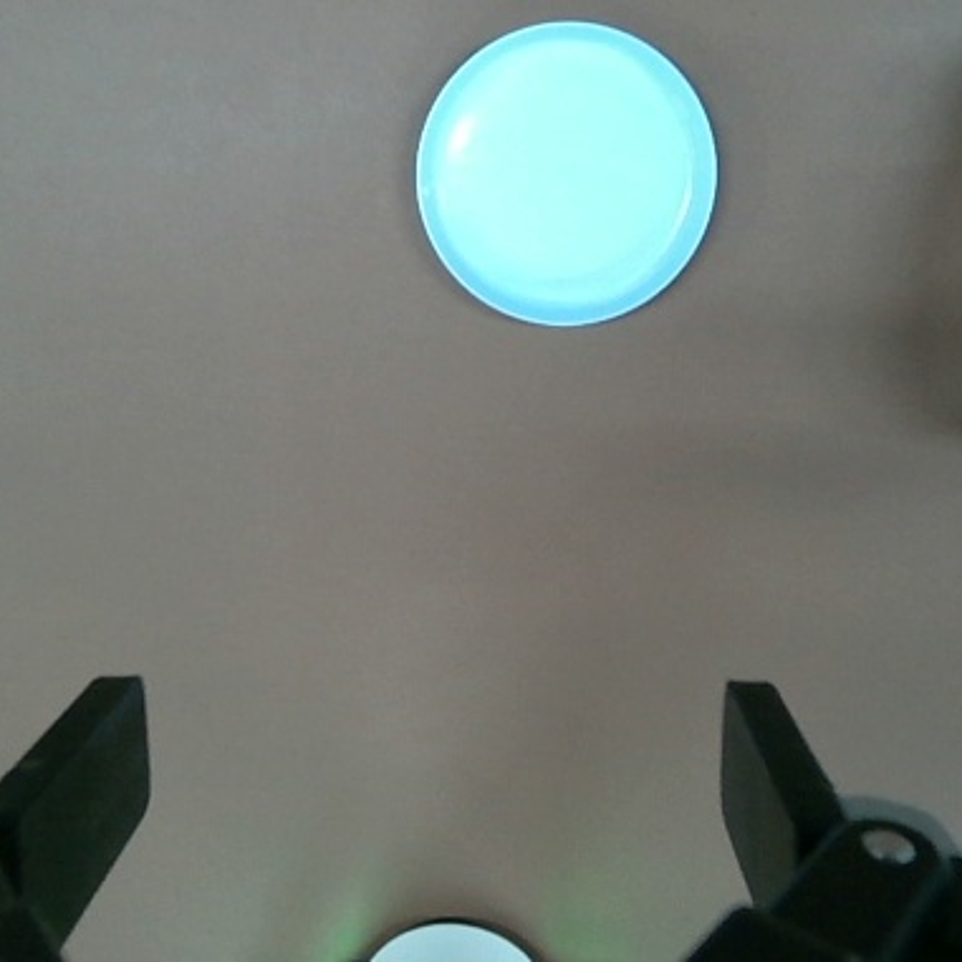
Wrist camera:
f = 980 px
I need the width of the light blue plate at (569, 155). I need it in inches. 7.3 inches
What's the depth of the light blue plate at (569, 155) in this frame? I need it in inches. 24.1 inches
